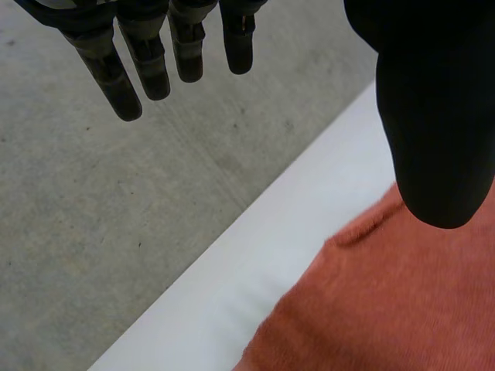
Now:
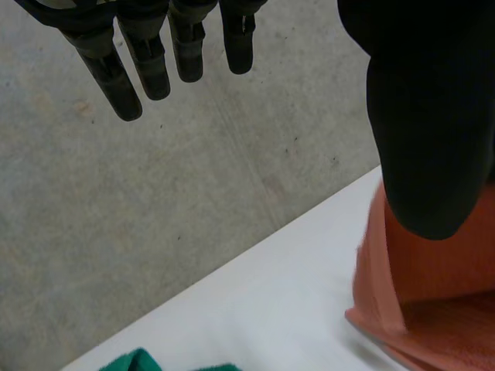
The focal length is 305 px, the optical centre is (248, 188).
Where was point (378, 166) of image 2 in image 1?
[335, 121]
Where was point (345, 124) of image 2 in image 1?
[291, 84]
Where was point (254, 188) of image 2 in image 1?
[209, 172]
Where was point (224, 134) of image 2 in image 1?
[162, 121]
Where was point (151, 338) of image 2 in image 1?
[130, 358]
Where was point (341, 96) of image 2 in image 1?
[281, 55]
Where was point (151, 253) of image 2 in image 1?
[113, 268]
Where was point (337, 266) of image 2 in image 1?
[308, 235]
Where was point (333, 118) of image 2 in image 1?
[278, 80]
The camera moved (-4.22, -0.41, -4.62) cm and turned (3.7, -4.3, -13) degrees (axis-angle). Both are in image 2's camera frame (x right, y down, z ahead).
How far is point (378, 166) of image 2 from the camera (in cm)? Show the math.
Match in image 1: (335, 121)
Lens distortion: small
Corrected for the turn = (335, 121) rotated by (-3.7, 4.3, 13) degrees = (370, 164)
Parallax in x = 370 - 378 = -8 px, too small to triangulate
Depth ~ 81.8 cm
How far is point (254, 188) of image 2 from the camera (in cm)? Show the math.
Match in image 1: (209, 172)
Lens distortion: small
Corrected for the turn = (209, 172) rotated by (-3.7, 4.3, 13) degrees = (234, 186)
Parallax in x = 234 - 254 = -20 px
Pixels from centre = 234 - 248 = -14 px
Depth = (focal length * move right - pixels from centre * move ahead) / parallax = (305 * (-4.22) - (-14) * (-4.62)) / (-20) = (-1287.1 - 64.68) / (-20) = -1351.78 / (-20) = 67.6 cm
